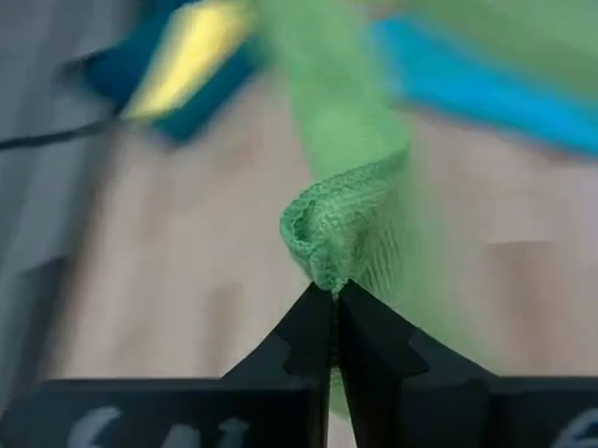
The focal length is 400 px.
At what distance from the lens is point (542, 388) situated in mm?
35

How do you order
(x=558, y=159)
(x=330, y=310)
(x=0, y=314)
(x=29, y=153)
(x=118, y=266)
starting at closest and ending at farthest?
(x=330, y=310) < (x=558, y=159) < (x=118, y=266) < (x=0, y=314) < (x=29, y=153)

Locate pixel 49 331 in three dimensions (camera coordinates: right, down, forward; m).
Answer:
(-0.300, 0.129, 0.473)

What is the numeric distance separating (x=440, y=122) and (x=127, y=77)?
449 mm

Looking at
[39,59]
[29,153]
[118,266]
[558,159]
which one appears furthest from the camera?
[39,59]

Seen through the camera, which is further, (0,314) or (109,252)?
(0,314)

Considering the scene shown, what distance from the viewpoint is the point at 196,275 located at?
0.47m

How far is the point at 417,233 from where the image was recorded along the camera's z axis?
0.42 metres

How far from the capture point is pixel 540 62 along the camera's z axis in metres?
0.44

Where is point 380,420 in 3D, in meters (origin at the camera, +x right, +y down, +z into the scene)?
(0.014, 0.033, 0.067)

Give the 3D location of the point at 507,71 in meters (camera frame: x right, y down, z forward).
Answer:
(0.234, -0.172, 0.455)

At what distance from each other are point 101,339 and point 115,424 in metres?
0.49

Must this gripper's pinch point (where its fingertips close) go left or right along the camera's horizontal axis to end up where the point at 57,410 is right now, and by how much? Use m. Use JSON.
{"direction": "left", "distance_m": 0.030}

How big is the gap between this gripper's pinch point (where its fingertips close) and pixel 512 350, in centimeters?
31.5

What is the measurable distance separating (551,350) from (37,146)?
7.314ft

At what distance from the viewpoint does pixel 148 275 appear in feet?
1.58

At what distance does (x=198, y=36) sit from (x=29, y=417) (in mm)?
591

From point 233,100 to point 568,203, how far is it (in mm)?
418

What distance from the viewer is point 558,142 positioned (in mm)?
412

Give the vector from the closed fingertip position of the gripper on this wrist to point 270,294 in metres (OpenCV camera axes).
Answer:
(-0.039, 0.055, 0.323)

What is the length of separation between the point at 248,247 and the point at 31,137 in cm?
205.6

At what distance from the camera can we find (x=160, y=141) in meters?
0.53

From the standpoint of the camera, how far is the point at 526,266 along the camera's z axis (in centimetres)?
37.6

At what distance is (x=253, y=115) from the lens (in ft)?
1.77

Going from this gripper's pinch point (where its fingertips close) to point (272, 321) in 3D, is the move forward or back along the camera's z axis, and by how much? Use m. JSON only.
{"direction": "forward", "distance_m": 0.310}

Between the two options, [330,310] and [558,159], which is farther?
[558,159]
